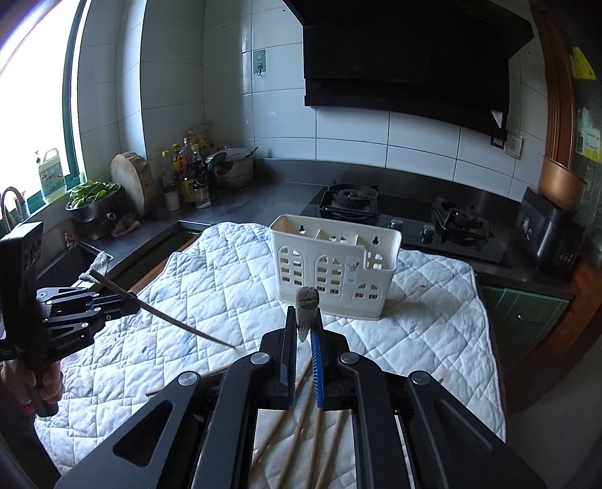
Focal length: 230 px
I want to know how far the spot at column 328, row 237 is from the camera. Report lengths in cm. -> 37.8 cm
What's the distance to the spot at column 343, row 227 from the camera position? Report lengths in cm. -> 36.2 cm
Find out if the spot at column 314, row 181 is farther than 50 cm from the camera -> yes
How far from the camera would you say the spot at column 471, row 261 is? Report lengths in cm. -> 54.2 cm
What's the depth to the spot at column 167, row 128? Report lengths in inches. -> 33.9 in
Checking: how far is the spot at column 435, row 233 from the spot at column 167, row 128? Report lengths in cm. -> 123.1 cm
